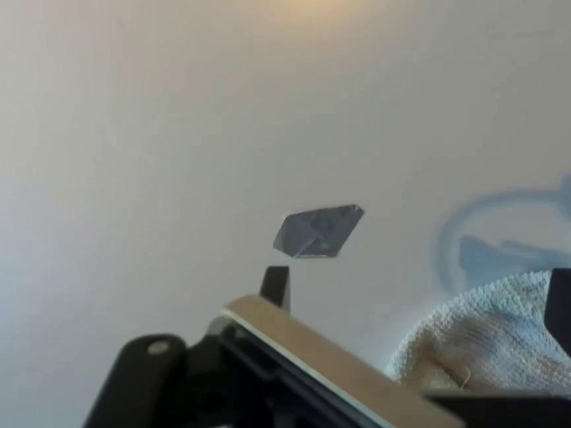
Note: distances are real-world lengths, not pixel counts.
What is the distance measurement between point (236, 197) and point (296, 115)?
8.1cm

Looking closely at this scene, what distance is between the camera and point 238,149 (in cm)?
35.5

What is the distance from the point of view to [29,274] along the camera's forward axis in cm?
48.0

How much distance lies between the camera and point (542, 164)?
0.286m

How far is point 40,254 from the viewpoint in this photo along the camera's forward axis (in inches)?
18.31

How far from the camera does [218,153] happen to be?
14.27 inches

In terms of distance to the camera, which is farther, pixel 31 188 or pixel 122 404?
pixel 31 188

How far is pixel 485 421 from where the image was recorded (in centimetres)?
7.1

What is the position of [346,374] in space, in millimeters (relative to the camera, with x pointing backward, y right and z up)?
(-87, 11, -29)

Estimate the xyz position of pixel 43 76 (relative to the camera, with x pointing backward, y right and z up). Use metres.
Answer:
(-0.392, -0.185, 0.106)

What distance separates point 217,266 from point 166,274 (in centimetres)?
5.1

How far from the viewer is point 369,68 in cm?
30.3

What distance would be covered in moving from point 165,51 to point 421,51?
17.7 cm

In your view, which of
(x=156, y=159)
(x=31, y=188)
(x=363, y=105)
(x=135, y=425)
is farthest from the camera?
(x=31, y=188)

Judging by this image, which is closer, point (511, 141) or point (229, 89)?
point (511, 141)

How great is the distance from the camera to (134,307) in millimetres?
450

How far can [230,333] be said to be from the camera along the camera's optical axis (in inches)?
4.40

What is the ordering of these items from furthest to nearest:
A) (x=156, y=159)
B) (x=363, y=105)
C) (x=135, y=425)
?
1. (x=156, y=159)
2. (x=363, y=105)
3. (x=135, y=425)

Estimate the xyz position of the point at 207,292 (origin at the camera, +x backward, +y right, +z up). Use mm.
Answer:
(-415, -65, -66)

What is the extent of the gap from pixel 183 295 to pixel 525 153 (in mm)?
293

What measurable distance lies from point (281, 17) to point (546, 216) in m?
0.212

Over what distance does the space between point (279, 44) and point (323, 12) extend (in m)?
0.035

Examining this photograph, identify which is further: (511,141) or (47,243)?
(47,243)
